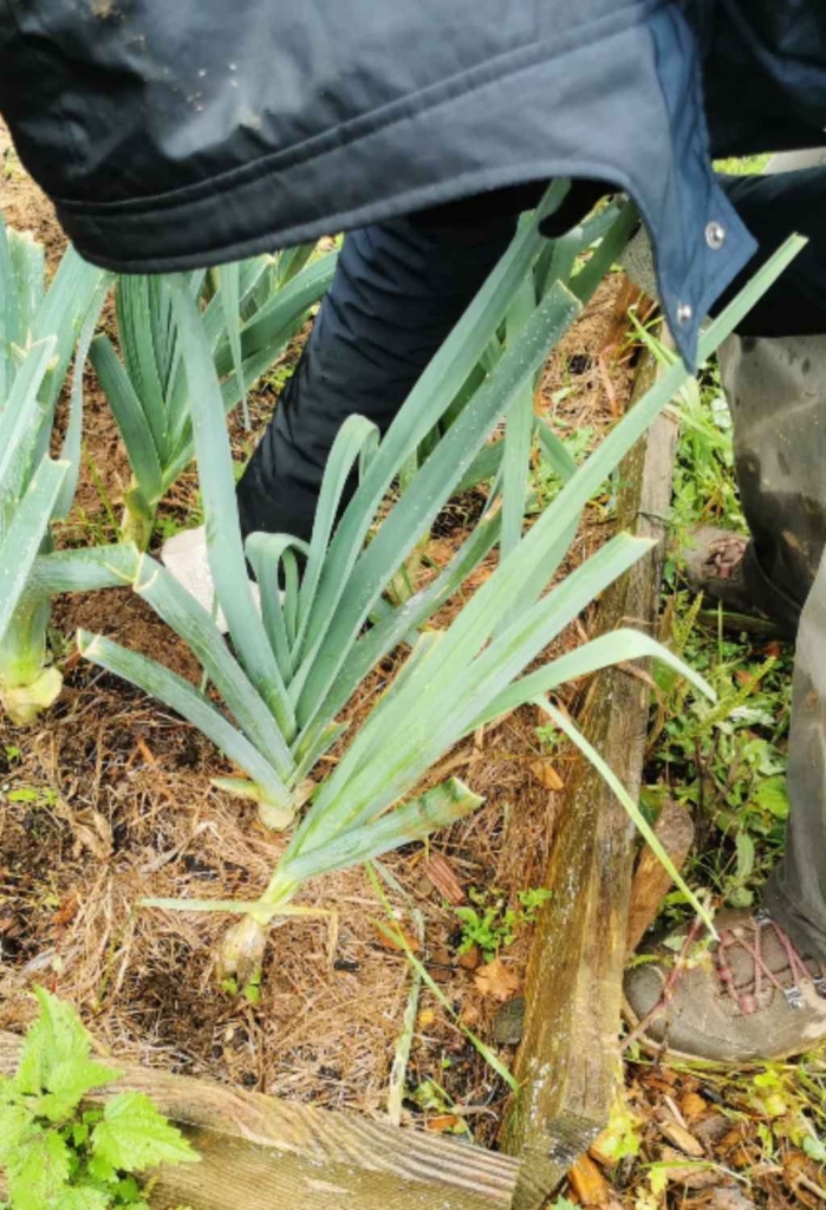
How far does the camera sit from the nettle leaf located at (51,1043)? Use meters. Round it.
1.05 meters.
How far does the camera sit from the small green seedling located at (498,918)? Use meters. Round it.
1.27 meters.
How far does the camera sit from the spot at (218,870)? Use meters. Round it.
1.24 meters.
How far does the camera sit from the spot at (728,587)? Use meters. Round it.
1.65 meters.
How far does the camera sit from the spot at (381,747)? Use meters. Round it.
1.02 meters.
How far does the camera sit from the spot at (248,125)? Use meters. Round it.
0.85 meters.
